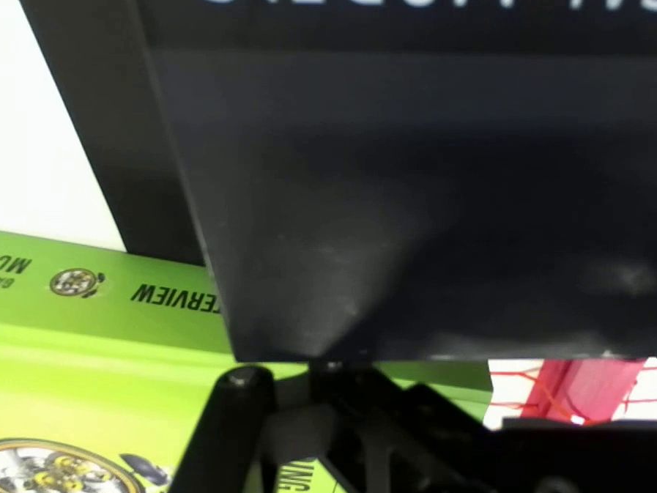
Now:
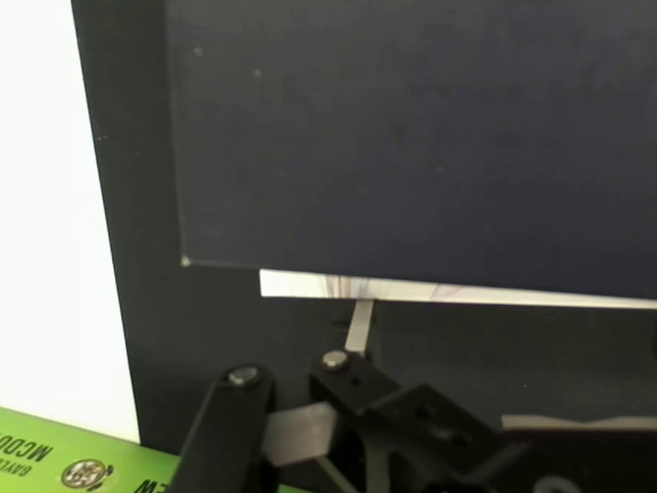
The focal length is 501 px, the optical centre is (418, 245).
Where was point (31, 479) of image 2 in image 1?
[17, 290]
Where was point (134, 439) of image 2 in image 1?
[119, 248]
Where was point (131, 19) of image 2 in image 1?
out of view
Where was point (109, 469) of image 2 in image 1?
[100, 276]
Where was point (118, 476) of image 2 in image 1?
[111, 282]
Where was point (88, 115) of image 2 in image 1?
out of view
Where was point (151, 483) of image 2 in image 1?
[150, 287]
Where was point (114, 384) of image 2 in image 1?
[81, 191]
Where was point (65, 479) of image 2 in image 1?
[55, 288]
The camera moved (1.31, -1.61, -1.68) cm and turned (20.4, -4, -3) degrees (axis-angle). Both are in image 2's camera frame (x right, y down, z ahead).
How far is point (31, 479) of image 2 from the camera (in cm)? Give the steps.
Match in image 1: (17, 290)
Lens distortion: small
Corrected for the turn = (17, 290) rotated by (-20.4, 4, 3) degrees = (32, 454)
Shift in y = 454 - 479 = -25 px
Pixels from centre = 454 - 245 = 209 px
Depth = (focal length * move down - pixels from centre * move ahead) / shift = (501 * (-1.61) - 209 * (-1.68)) / (-25) = (-806.61 - (-351.12)) / (-25) = -455.49 / (-25) = 18.2 cm
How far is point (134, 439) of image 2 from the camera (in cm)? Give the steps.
Match in image 1: (119, 248)
Lens distortion: small
Corrected for the turn = (119, 248) rotated by (-20.4, 4, 3) degrees = (144, 415)
Shift in y = 415 - 439 = -24 px
Pixels from centre = 415 - 245 = 170 px
Depth = (focal length * move down - pixels from centre * move ahead) / shift = (501 * (-1.61) - 170 * (-1.68)) / (-24) = (-806.61 - (-285.6)) / (-24) = -521.01 / (-24) = 21.7 cm
